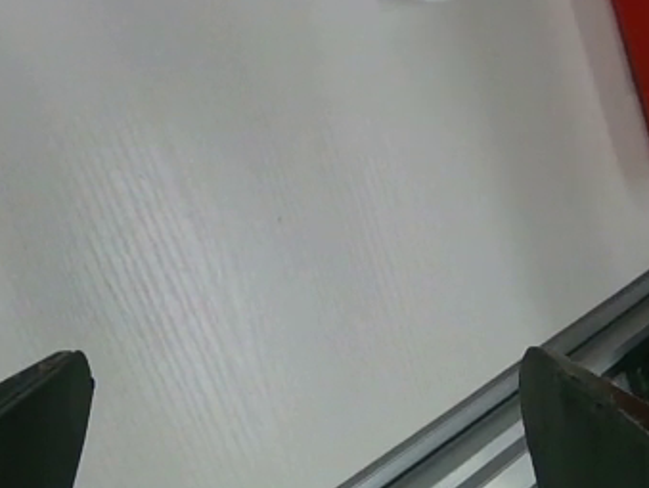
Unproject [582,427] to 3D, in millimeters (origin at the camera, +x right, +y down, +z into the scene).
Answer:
(40, 29, 116)

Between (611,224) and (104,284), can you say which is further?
(611,224)

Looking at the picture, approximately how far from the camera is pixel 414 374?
0.374 meters

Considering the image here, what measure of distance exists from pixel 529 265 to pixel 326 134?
151 millimetres

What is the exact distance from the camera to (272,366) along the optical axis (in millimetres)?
327

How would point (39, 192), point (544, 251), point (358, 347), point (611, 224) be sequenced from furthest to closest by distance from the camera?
point (611, 224) → point (544, 251) → point (358, 347) → point (39, 192)

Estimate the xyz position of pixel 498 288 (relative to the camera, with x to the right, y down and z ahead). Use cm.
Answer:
(9.4, 2.4, 40.9)

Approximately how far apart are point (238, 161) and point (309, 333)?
8.4cm

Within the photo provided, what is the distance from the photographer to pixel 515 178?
420mm

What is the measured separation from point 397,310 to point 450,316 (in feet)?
0.119

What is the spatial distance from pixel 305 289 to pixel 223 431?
0.072m

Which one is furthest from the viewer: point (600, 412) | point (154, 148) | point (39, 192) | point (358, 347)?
point (358, 347)

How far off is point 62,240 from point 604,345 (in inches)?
13.02

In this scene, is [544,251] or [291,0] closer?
[291,0]

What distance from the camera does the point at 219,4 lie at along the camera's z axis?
1.045ft

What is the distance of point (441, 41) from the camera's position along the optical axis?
0.391 metres

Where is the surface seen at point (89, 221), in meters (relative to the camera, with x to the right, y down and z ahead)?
(-0.090, -0.009, 0.283)

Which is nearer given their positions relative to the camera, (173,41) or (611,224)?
(173,41)

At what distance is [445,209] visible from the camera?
38.8 centimetres

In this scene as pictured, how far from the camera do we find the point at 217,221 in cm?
31.4

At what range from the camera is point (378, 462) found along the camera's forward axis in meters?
0.360

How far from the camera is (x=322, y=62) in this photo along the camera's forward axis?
1.142ft
